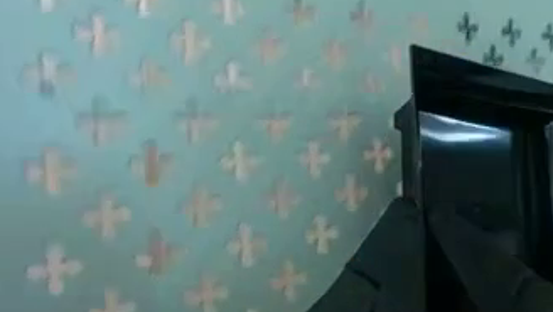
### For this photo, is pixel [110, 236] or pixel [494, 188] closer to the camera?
Pixel [110, 236] is closer to the camera.

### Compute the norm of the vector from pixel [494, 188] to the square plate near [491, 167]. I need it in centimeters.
Roughly 0.5 cm.

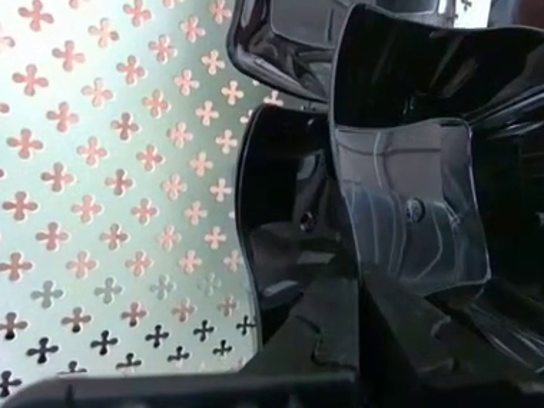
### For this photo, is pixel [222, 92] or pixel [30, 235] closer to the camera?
Pixel [30, 235] is closer to the camera.

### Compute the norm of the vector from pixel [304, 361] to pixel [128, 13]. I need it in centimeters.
Roughly 10.5 cm.

